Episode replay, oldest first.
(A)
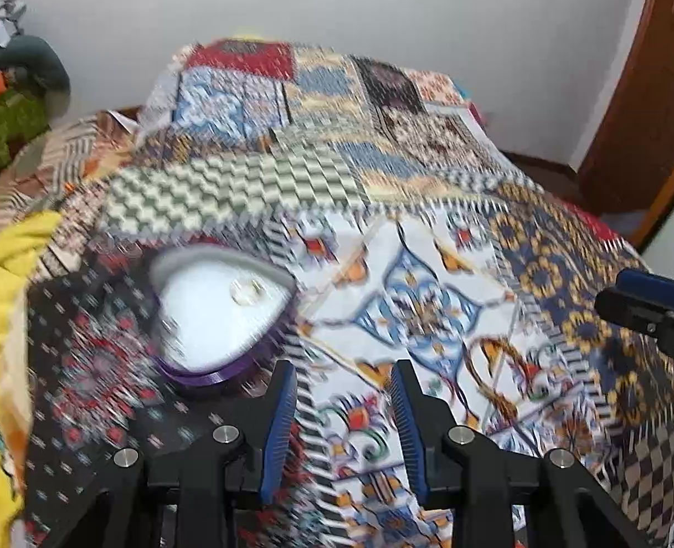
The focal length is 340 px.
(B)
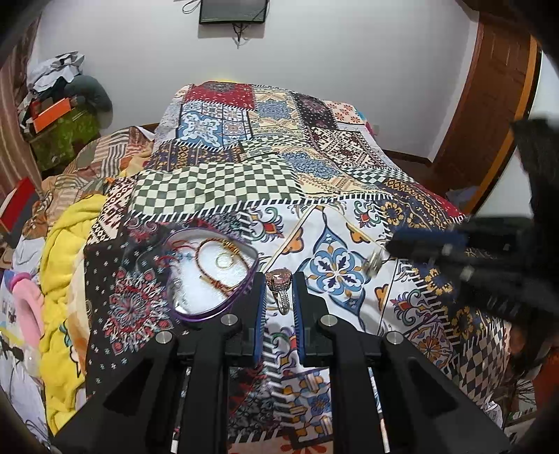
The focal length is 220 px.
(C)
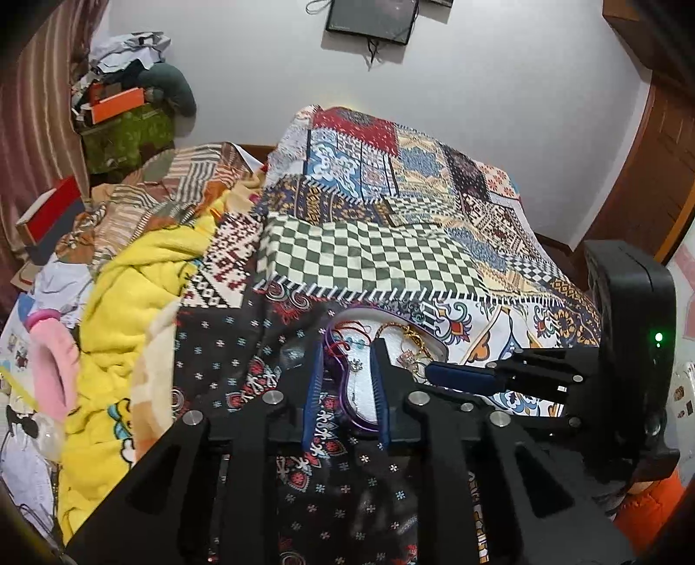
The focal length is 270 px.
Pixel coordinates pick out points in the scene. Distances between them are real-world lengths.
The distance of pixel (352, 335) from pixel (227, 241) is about 7.5 inches.
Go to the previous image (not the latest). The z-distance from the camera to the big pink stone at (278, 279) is 4.9 inches.
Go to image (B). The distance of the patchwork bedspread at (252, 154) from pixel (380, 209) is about 11.2 inches.
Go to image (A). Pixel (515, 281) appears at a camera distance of 11.1 inches.
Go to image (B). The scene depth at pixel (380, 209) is 12.2 inches.
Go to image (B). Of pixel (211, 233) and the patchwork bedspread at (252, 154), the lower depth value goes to pixel (211, 233).
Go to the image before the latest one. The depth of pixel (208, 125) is 20.6 inches.
